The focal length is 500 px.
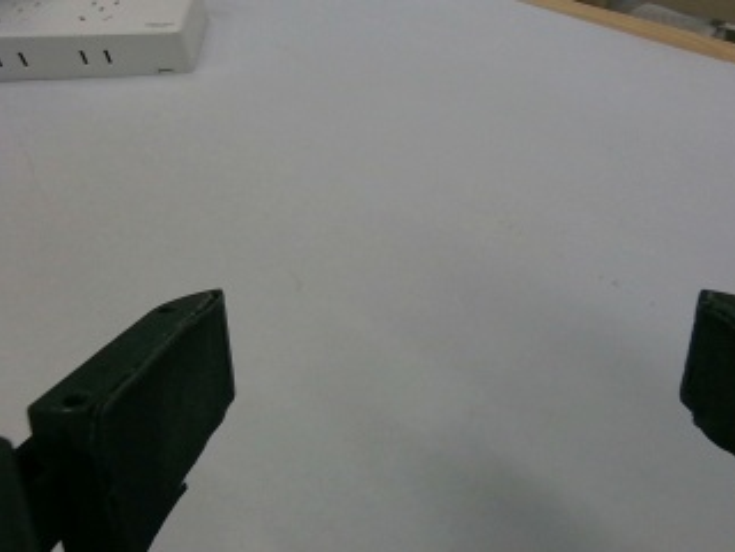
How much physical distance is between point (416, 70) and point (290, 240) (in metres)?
0.157

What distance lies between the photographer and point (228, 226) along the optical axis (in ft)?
0.677

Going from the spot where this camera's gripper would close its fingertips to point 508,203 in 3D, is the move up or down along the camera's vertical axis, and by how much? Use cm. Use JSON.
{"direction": "up", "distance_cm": 4.0}

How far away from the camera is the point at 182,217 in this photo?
0.211 meters

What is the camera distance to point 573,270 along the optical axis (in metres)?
0.183

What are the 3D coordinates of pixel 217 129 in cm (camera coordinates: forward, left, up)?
(25.5, 7.4, 7.3)

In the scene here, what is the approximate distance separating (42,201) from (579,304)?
0.222 m

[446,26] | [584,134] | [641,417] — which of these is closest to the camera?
[641,417]

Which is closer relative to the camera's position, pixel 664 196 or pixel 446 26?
pixel 664 196

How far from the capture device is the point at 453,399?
14.9 centimetres

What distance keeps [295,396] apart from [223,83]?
0.676 feet

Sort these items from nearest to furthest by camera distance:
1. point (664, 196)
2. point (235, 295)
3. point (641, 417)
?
1. point (641, 417)
2. point (235, 295)
3. point (664, 196)

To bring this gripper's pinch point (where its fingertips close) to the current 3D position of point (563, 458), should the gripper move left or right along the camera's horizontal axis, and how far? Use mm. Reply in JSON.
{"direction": "right", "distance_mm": 37}

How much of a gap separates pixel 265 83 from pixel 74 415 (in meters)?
0.260

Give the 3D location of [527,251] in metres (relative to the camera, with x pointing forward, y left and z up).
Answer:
(0.190, -0.063, 0.009)

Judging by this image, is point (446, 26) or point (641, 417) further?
point (446, 26)

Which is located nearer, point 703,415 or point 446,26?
point 703,415

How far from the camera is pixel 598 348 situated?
159 millimetres

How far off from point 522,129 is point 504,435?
16.7 cm

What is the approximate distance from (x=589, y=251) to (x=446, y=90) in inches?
5.37

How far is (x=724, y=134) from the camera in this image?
0.243 metres

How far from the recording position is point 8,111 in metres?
0.272

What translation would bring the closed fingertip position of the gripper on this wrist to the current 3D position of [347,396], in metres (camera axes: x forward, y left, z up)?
(0.041, 0.024, -0.028)

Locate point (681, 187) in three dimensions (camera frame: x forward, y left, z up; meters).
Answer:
(0.214, -0.143, 0.040)

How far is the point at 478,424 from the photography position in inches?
5.66

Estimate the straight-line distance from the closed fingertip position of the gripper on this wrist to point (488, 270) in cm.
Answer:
7.9

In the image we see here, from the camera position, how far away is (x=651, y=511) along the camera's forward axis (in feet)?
0.408
